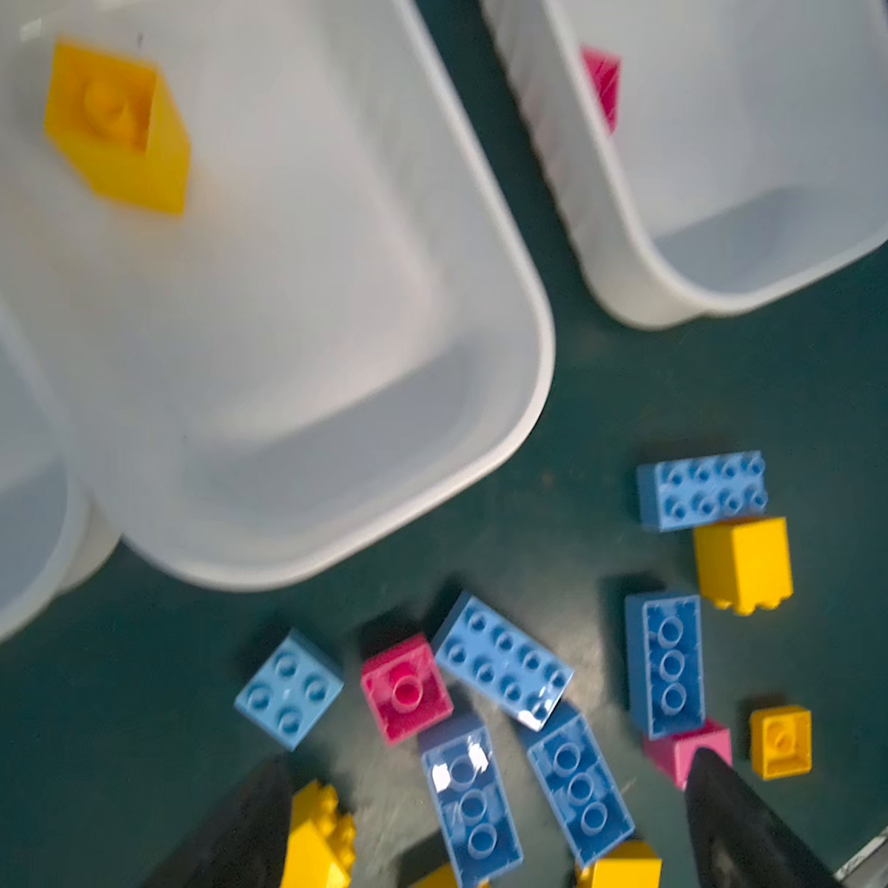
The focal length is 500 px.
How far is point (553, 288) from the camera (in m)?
0.255
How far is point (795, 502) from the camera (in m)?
0.292
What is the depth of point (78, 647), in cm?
20.8
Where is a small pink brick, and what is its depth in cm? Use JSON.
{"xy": [404, 689], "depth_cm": 22.4}
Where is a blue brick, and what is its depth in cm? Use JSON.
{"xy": [498, 661], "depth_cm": 23.1}
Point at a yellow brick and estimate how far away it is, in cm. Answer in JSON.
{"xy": [113, 124], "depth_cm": 17.1}
